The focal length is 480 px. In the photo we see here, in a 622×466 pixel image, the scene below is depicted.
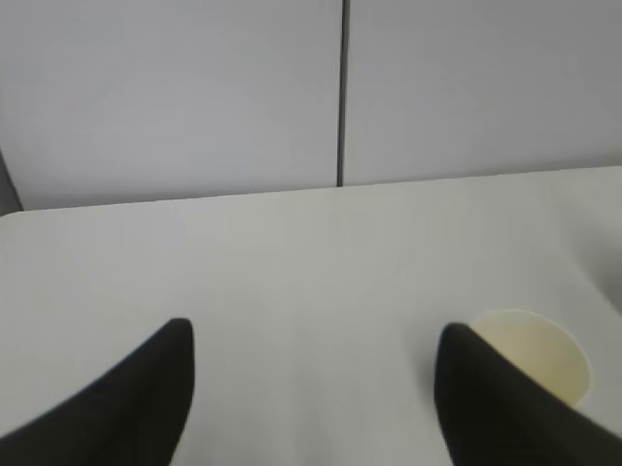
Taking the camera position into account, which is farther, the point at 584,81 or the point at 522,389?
the point at 584,81

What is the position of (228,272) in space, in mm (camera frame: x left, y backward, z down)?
(77, -453, 52)

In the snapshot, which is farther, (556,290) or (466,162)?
(466,162)

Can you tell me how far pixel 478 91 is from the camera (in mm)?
554

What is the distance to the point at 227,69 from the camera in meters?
0.502

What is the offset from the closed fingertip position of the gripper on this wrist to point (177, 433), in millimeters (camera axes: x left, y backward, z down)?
(33, 9, 18)

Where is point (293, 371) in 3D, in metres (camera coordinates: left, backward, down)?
(0.012, -0.358, 0.115)

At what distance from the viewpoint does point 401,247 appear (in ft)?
1.570

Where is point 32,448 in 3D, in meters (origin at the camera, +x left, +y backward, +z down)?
(0.039, -0.067, 0.032)

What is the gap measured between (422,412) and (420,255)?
171 mm

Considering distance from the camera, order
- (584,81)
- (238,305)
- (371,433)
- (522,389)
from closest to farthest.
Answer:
(522,389) < (371,433) < (238,305) < (584,81)

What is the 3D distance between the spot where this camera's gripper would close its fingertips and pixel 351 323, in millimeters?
283

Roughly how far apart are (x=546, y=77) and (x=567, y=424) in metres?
0.566

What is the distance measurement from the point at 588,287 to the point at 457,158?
231mm

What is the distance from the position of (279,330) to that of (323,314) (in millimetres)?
40

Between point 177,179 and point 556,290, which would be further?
point 177,179

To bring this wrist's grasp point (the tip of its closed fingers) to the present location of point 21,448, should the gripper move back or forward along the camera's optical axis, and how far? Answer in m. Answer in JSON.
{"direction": "back", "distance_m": 0.053}

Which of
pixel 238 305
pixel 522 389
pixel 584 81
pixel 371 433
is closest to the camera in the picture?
pixel 522 389

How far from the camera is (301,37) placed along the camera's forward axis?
0.493 m

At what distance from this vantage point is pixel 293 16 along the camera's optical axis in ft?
1.576

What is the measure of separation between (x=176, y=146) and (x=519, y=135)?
0.413 m

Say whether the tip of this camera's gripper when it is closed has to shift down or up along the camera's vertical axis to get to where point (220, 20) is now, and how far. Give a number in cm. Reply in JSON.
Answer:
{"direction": "up", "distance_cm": 22.6}

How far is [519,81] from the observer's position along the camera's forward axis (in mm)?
553

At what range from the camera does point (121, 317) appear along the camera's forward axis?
1.335 feet

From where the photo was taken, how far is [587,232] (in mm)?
490

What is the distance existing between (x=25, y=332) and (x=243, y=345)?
18.1cm

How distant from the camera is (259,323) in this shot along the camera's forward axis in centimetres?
39.9
